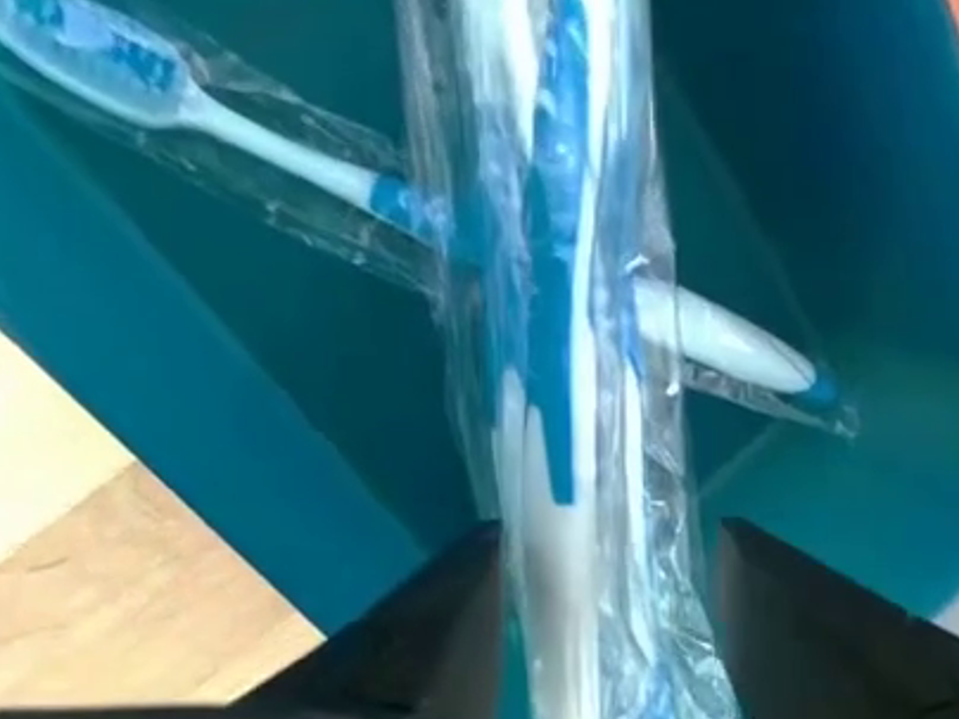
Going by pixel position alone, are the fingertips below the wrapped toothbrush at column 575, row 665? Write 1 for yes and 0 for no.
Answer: 0
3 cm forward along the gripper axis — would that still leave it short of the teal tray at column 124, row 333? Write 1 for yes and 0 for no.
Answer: 0
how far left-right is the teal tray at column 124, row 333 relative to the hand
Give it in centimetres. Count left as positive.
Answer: 6.9
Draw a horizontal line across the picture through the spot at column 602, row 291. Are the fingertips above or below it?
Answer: below
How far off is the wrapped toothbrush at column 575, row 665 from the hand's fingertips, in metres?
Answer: 0.017
